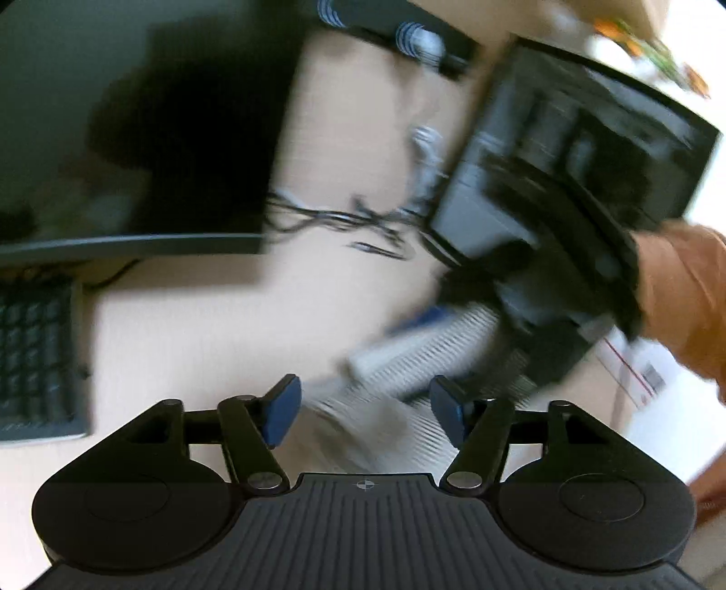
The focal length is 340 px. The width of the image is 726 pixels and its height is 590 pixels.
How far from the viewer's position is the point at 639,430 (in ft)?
1.322

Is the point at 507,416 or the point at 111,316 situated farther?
the point at 111,316

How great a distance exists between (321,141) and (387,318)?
0.279 metres

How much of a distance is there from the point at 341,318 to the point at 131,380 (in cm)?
24.2

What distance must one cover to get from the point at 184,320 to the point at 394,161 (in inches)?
16.68

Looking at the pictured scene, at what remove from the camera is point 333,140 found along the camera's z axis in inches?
18.82

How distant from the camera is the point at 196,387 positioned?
0.269 metres

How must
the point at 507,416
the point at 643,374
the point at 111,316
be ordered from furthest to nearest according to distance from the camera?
1. the point at 643,374
2. the point at 111,316
3. the point at 507,416

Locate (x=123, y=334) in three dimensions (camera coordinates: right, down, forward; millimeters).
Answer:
(-238, 38, 275)

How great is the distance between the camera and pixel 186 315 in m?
0.324

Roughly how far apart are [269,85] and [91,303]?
0.946 ft

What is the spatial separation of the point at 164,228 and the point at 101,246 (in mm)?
57

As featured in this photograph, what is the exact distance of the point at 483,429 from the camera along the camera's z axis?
79 mm

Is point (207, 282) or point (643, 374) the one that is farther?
point (643, 374)

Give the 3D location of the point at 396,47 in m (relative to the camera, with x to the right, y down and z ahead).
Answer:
(0.050, -0.366, 0.402)

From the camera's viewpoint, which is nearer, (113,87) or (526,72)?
(113,87)

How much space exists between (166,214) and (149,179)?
32 mm

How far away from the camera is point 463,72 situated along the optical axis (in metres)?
0.464

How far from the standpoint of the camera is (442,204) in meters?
0.571

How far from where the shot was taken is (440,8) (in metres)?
0.367

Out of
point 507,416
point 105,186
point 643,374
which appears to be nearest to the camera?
point 507,416

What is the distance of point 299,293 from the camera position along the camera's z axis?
40.6cm

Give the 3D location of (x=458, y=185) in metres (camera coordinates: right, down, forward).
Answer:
(0.162, -0.186, 0.536)
